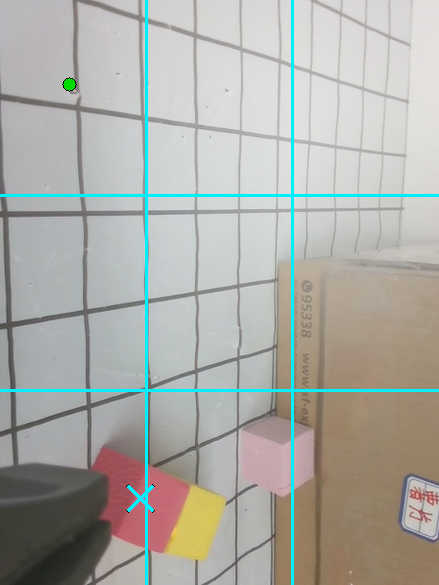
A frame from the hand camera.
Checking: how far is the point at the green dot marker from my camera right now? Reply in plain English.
In camera coordinates, the point at the green dot marker has a depth of 266 mm.
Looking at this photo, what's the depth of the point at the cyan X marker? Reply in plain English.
The point at the cyan X marker appears at a camera distance of 279 mm.
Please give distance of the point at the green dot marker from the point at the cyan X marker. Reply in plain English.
The 3D distance between the point at the green dot marker and the point at the cyan X marker comes to 201 mm.
